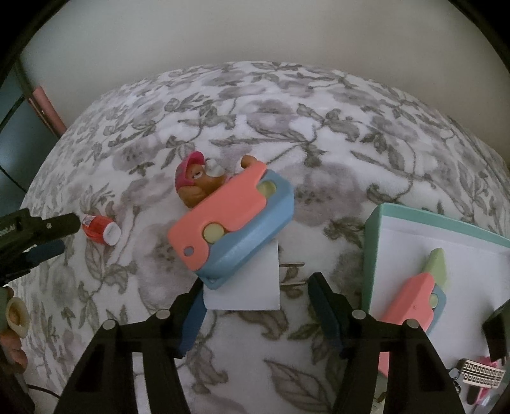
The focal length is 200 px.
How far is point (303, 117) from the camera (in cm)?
18.6
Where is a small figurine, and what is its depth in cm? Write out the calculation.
Pixel: (199, 175)
Edges: (177, 193), (216, 161)
Size in the image = sqrt((216 - 177)**2 + (193 - 161)**2) = 50 px
Real size ~ 3.5 cm
Distance = focal length * real size / size in the image = 200 * 3.5 / 50 = 14.0 cm
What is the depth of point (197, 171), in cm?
13.2
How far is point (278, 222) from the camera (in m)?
0.101
